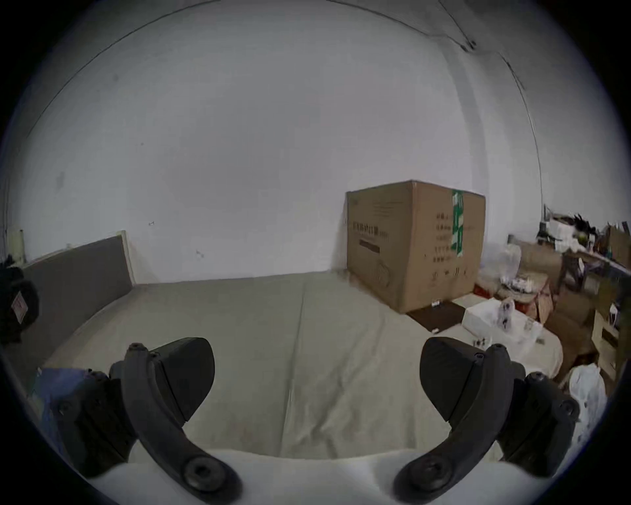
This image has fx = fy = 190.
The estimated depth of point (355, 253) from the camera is 108 centimetres.
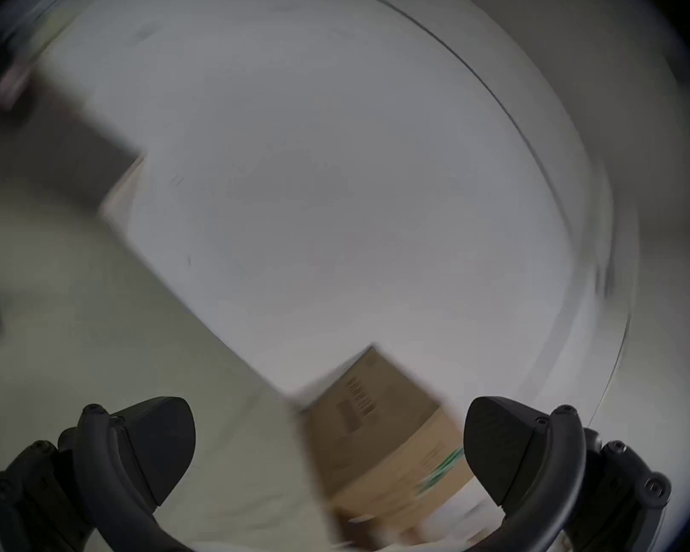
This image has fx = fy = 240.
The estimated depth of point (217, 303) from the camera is 97 centimetres.
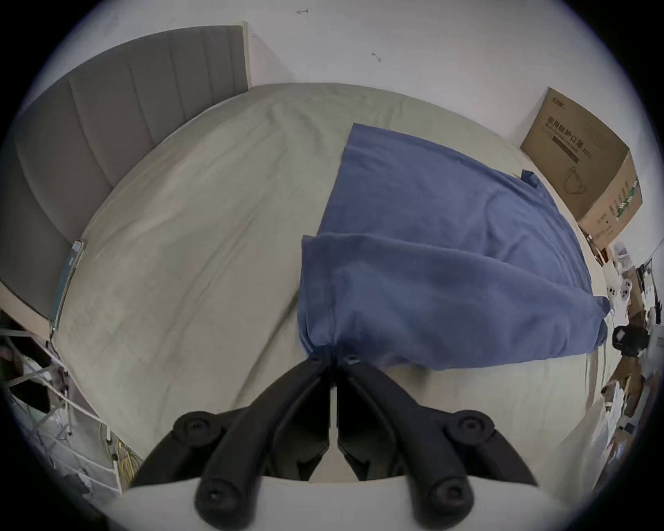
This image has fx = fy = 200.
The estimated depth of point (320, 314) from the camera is 13 centimetres.
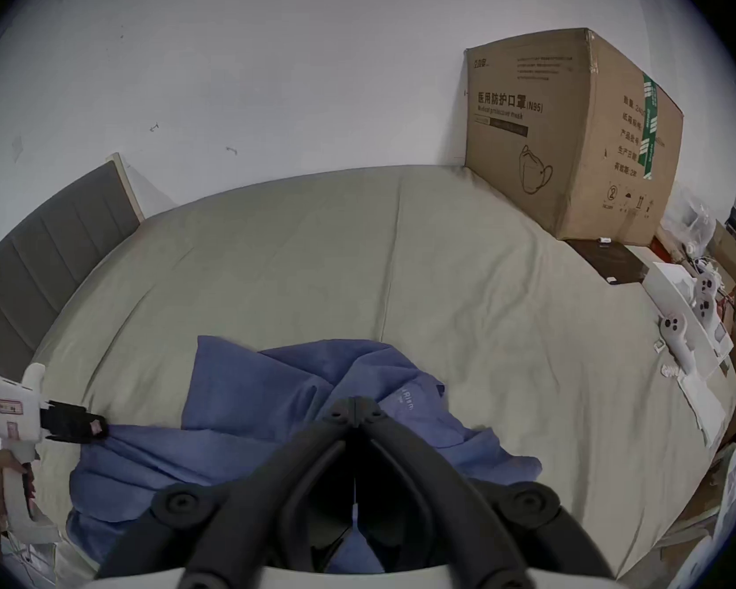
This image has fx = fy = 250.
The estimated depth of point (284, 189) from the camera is 76 centimetres.
